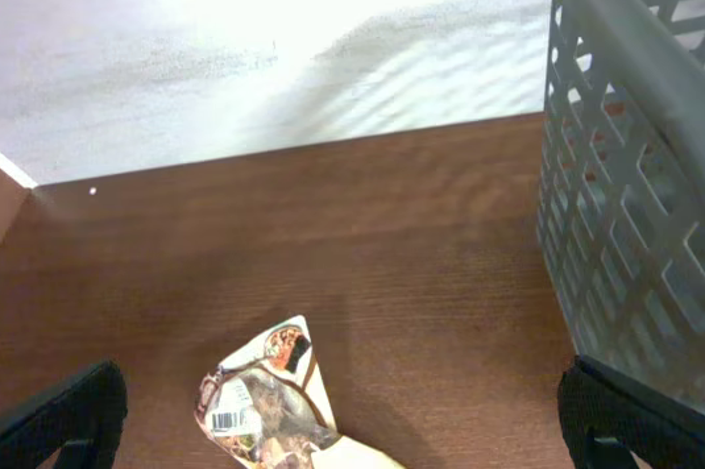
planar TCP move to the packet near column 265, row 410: left: 6.5 cm / down: 18.8 cm
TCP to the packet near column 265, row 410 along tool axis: 15.8 cm
